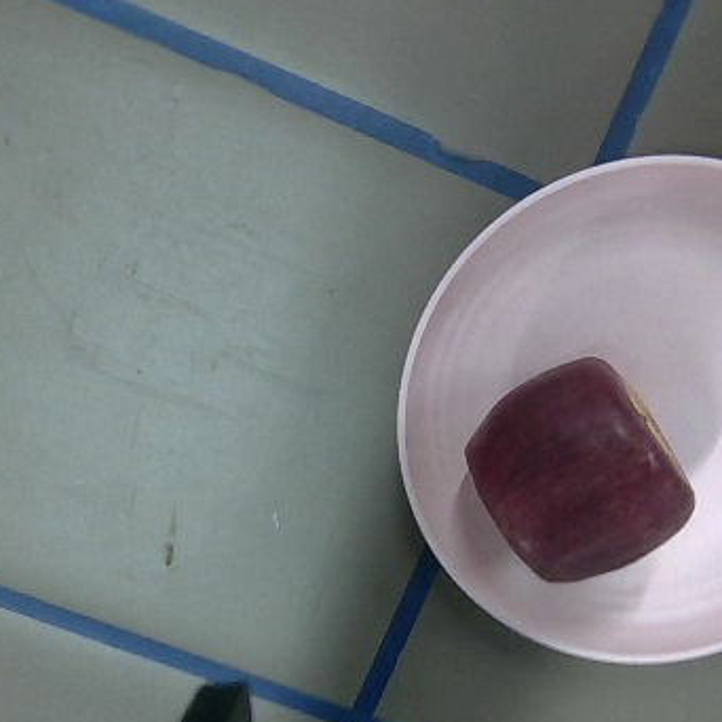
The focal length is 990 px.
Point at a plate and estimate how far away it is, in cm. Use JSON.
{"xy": [695, 271], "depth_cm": 38.0}
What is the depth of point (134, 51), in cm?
35.3
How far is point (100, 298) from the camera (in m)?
0.379
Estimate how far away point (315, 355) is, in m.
0.388
